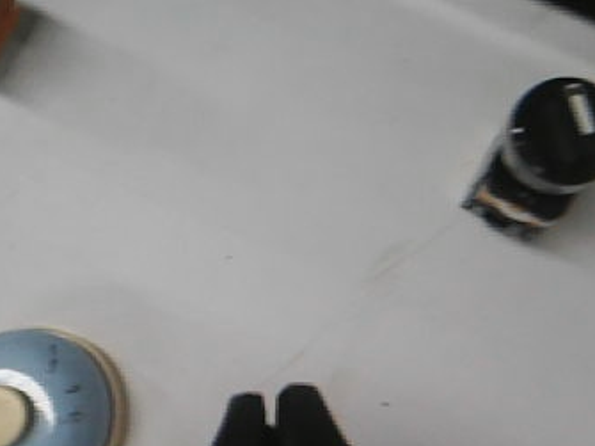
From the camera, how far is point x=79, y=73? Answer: 33.5 cm
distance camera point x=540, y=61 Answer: 34.1 cm
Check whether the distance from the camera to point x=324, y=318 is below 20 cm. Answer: no
